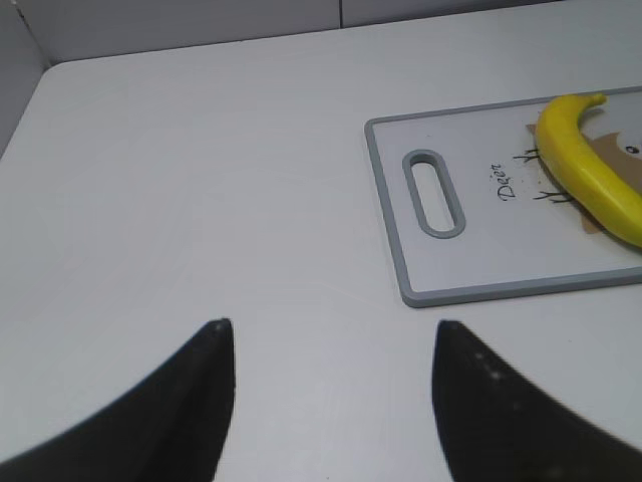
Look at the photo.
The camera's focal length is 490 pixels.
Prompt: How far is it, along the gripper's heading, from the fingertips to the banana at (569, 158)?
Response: about 31.8 cm

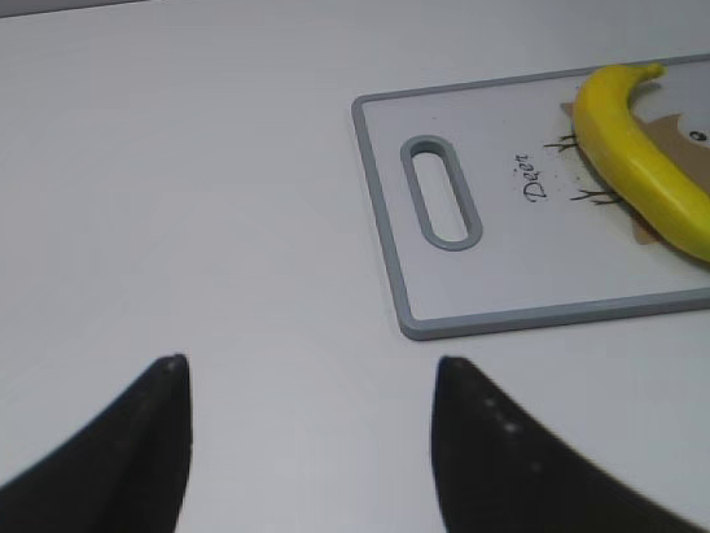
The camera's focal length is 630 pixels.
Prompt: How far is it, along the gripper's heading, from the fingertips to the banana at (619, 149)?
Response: about 31.4 cm

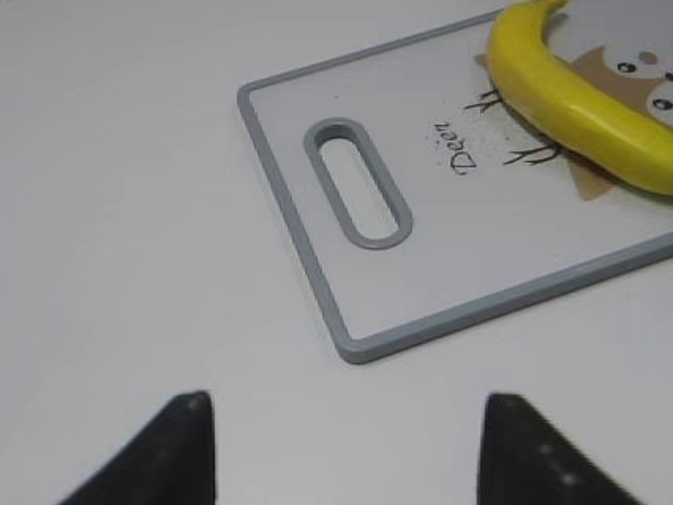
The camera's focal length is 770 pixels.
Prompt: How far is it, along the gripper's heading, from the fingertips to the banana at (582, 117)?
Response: about 32.8 cm

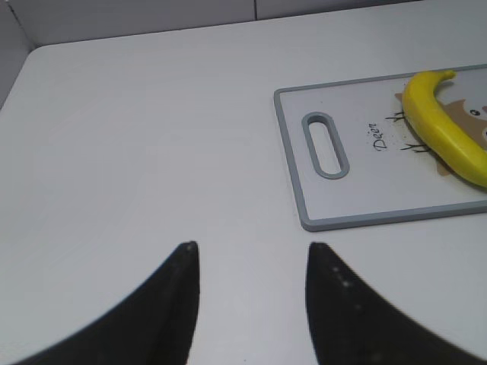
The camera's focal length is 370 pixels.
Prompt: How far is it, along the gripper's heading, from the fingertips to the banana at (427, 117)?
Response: about 32.1 cm

